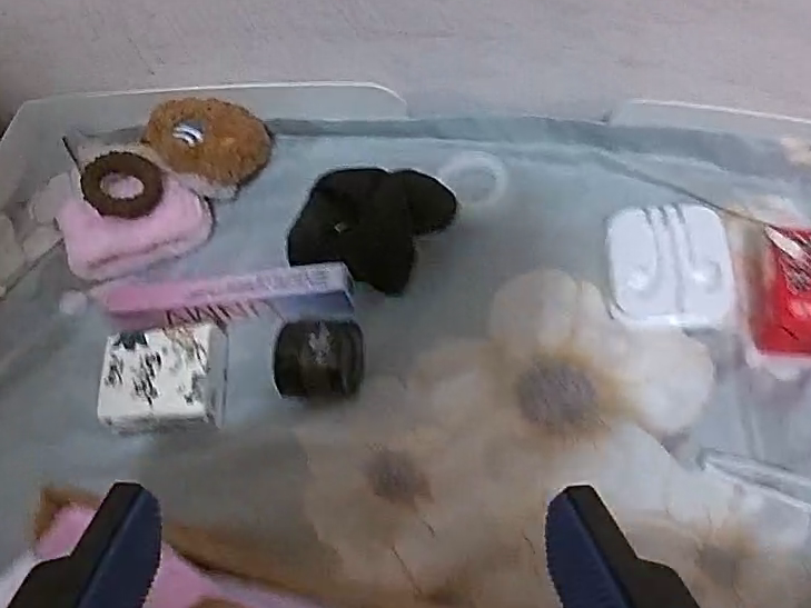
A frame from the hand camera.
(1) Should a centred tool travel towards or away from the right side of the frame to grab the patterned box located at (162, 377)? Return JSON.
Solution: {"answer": "away from"}
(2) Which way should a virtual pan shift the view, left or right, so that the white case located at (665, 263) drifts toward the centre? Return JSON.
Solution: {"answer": "right"}
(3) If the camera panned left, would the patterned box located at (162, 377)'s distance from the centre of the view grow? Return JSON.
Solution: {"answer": "no"}
